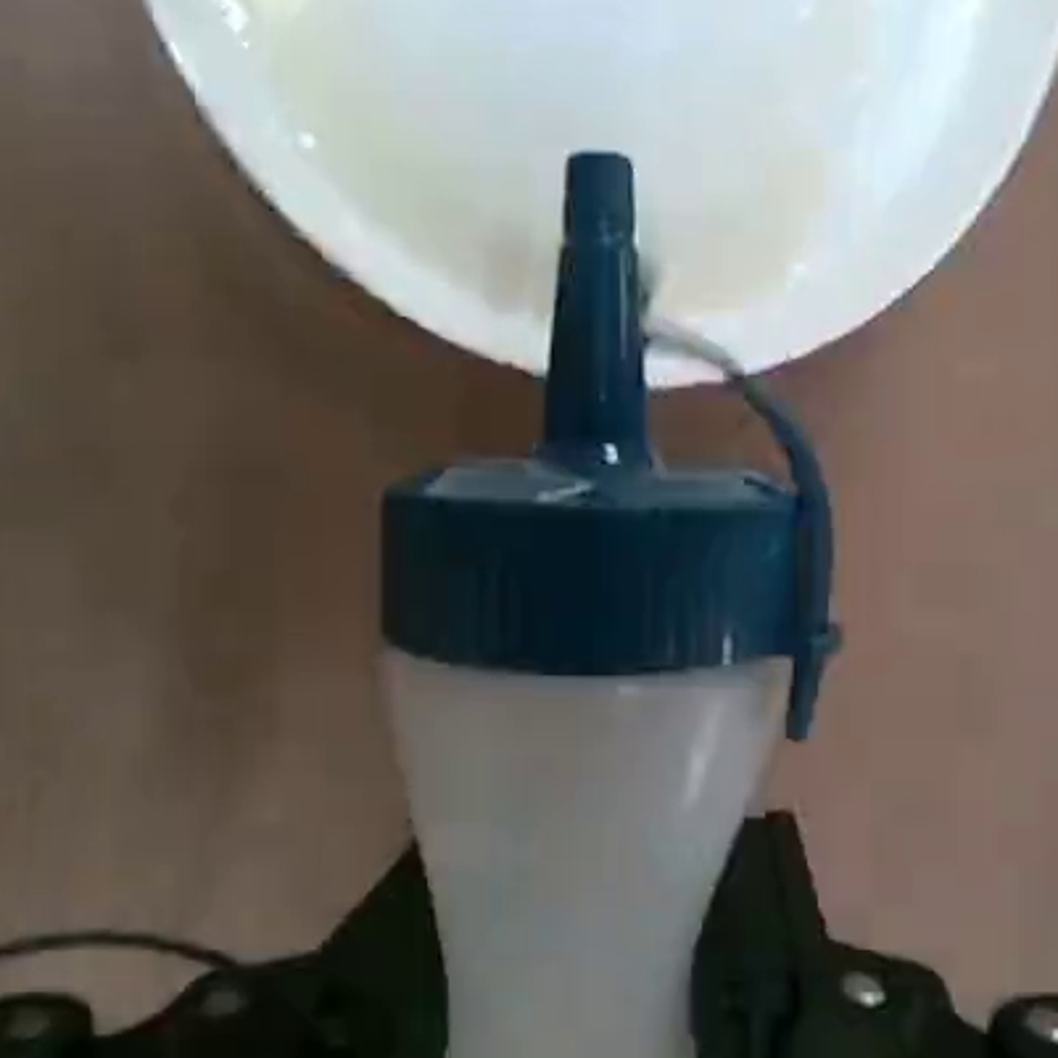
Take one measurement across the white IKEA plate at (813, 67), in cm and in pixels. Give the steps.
Physical size ≈ 15.9 cm
Edges: (220, 133), (1027, 133)
Size in pixels = 1027 - 220 = 807 px
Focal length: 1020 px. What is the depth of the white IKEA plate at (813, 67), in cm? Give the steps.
Distance from the camera = focal length · physical size / size in pixels = 1020 · 15.9 / 807 = 20.1 cm
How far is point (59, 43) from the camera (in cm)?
17.1
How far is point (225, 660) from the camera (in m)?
0.216
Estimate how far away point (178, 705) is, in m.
0.215
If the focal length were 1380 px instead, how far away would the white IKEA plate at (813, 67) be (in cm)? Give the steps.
Distance from the camera = focal length · physical size / size in pixels = 1380 · 15.9 / 807 = 27.2 cm
